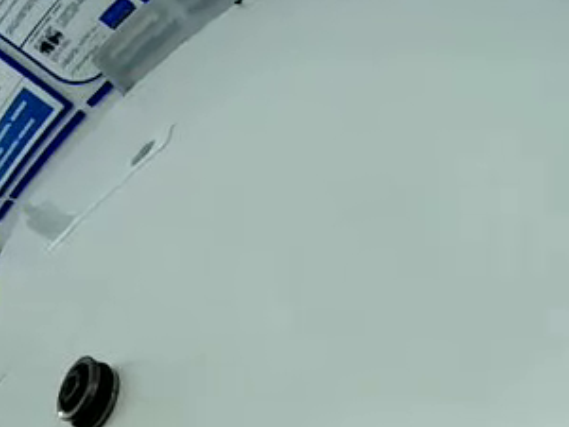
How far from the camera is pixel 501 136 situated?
15.6 cm

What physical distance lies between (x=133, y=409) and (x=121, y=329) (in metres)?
0.067

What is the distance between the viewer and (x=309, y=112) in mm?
267

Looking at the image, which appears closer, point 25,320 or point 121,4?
point 25,320

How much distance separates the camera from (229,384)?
152 mm

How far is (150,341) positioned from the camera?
0.206 meters

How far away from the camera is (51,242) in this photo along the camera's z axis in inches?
19.45

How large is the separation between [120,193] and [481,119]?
14.61 inches

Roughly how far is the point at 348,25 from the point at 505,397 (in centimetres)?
33.6

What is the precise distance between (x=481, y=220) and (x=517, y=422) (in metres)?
0.073

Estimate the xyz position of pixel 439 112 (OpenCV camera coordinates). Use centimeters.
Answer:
(7.8, -5.5, 19.0)

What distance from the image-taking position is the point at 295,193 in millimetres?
214

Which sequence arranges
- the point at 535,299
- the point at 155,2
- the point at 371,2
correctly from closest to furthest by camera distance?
the point at 535,299
the point at 371,2
the point at 155,2

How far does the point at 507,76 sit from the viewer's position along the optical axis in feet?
0.584

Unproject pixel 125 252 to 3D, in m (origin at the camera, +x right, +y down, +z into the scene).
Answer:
(-0.127, 0.028, 0.304)

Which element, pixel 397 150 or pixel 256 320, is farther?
pixel 397 150

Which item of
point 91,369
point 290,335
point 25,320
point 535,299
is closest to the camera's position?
point 535,299

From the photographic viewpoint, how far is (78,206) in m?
0.516

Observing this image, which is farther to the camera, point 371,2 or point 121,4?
point 121,4

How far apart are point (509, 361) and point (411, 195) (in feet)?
0.272

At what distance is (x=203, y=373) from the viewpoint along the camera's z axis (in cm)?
16.5

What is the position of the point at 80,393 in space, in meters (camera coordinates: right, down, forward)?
(-0.110, 0.094, 0.179)

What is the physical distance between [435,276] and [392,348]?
0.030 metres
